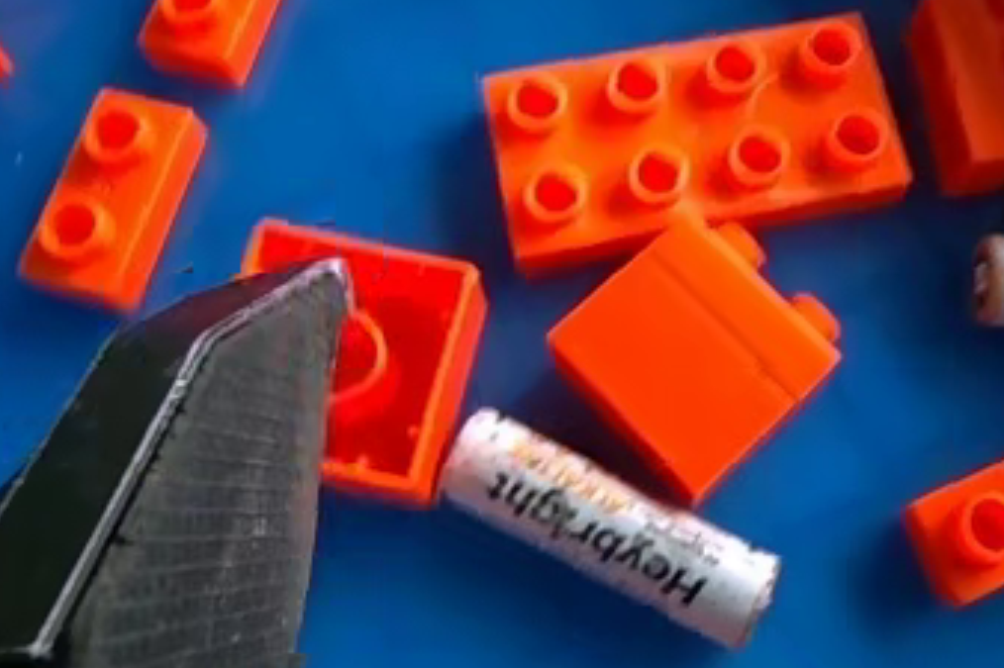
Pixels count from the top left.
Next: overall length of the battery at pixel [512, 476].
=> 45 mm.
is the battery at pixel [512, 476] over 30 mm wide
=> No.
